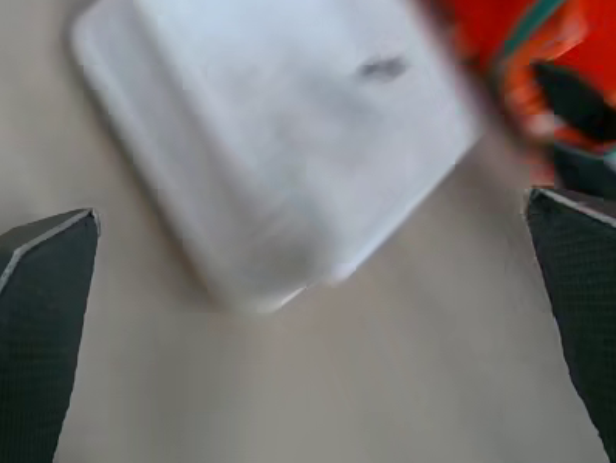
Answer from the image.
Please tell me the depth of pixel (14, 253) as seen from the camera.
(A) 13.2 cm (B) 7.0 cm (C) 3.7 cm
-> (B)
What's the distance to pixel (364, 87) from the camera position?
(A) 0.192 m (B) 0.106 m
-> (A)
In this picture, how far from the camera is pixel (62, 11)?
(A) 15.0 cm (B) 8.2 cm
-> (A)
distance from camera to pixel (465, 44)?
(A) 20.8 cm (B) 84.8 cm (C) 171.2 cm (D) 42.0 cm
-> (D)
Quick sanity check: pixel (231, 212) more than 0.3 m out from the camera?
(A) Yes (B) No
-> (B)
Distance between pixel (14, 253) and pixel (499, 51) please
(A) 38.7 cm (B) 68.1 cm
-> (A)
